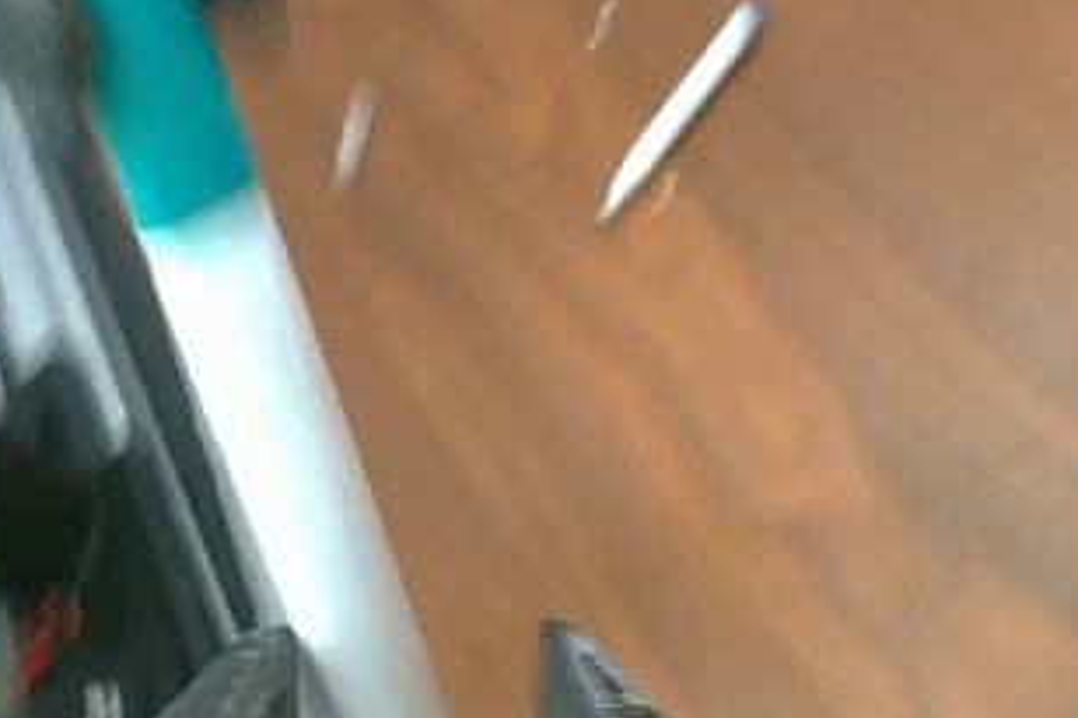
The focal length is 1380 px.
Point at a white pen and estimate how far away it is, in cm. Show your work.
Location: (743, 22)
Edges: (600, 215), (762, 4)
Size in the image = √((762 − 600)² + (215 − 4)²) = 266 px
Physical size ≈ 9.3 cm
Distance from the camera = focal length × physical size ÷ size in the image = 1380 × 9.3 ÷ 266 = 48.2 cm
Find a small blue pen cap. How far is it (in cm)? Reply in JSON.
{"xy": [162, 85], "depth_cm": 12.2}
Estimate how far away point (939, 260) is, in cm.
41.3
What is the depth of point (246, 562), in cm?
52.6
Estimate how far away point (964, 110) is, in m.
0.427
